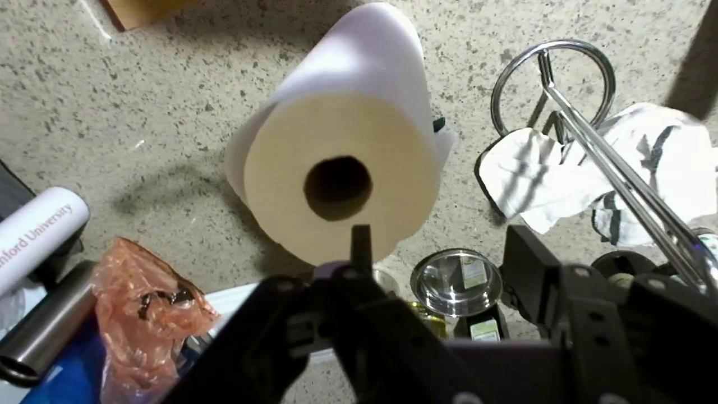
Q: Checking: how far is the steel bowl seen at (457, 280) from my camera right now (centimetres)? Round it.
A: 64
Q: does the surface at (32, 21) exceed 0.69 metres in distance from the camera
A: No
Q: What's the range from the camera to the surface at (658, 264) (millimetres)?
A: 592
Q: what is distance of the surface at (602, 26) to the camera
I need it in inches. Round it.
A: 17
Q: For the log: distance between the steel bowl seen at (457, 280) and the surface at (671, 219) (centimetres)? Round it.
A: 40
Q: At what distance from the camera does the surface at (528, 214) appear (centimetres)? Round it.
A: 56
